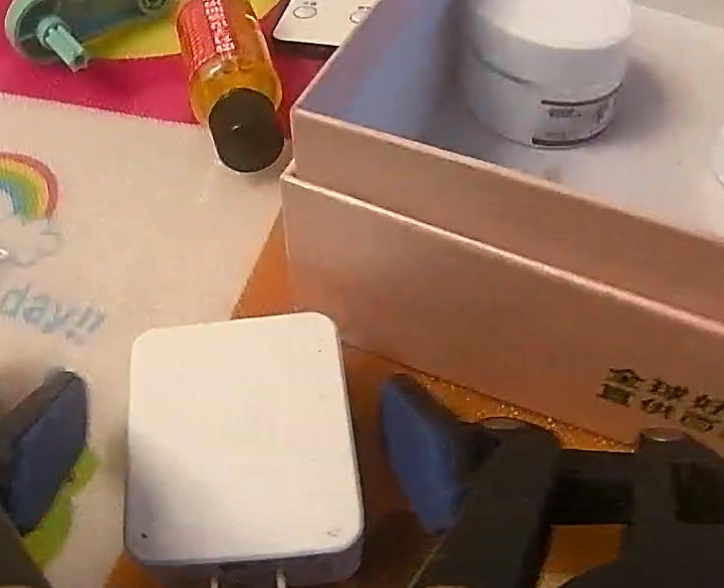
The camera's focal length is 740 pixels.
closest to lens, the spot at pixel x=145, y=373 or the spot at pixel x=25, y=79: the spot at pixel x=145, y=373
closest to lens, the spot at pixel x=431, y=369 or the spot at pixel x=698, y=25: the spot at pixel x=431, y=369
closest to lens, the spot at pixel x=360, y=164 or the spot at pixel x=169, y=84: the spot at pixel x=360, y=164
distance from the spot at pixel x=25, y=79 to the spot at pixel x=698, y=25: 26.9cm
